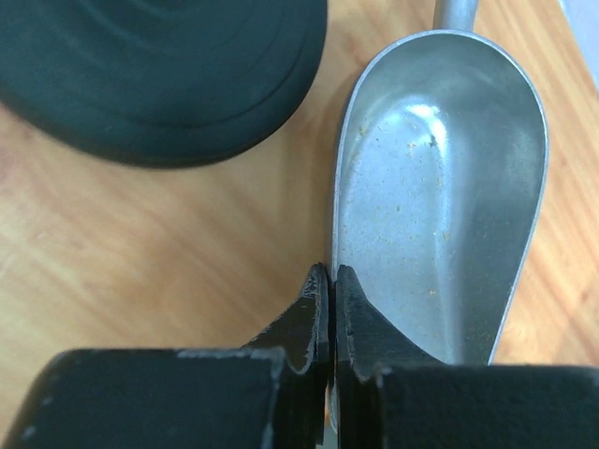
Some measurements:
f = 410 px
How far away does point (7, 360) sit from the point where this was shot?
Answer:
around 11.8 centimetres
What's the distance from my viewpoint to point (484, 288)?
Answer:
around 14.9 centimetres
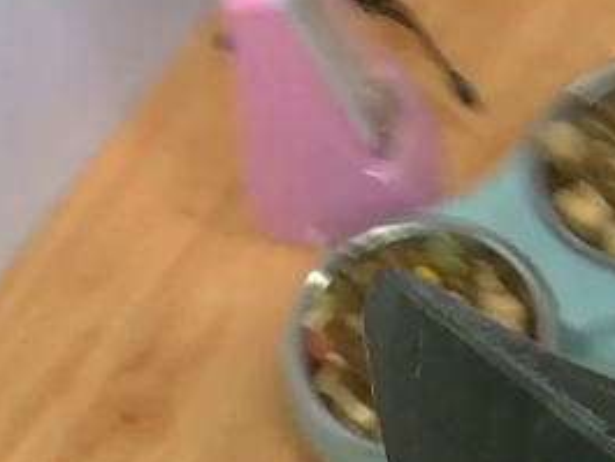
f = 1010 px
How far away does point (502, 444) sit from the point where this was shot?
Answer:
around 11.0 centimetres
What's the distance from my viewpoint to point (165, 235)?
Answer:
around 67.2 centimetres
